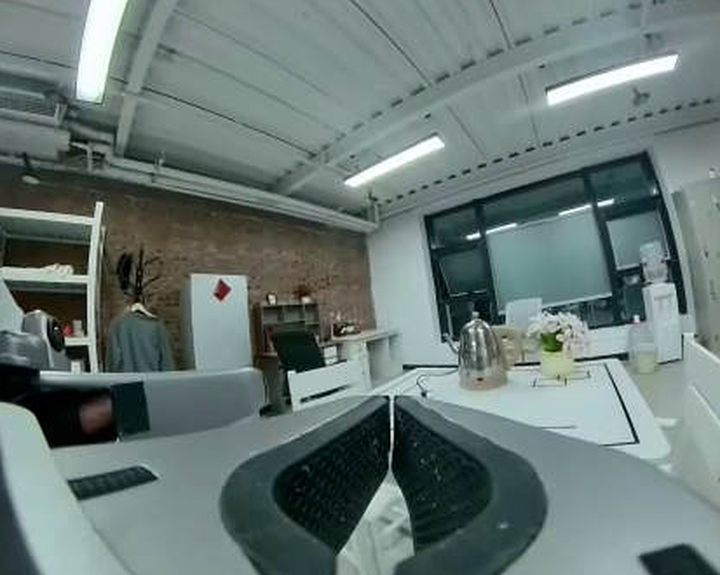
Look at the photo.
Prompt: How far is the point at (x=318, y=162) from me, looking through this camera in meters? A rough figure will do.
Response: 2.8

Prompt: How far back from the lens is the point at (x=283, y=335) in meters? A rough figure will do.
Response: 2.3

Prompt: For this image, determine the depth of the point at (x=300, y=288). I need it in meters. A rough figure will do.
Response: 3.7

Prompt: How much distance separates the camera from the point at (x=497, y=164) in meters? A rough figure will do.
Response: 3.2

Prompt: Depth-wise, which is further back, the point at (x=417, y=70) or the point at (x=433, y=216)?
Response: point at (x=433, y=216)

Prompt: What's the distance from my viewpoint to the point at (x=300, y=319) in meters? A rough figure will do.
Response: 3.5

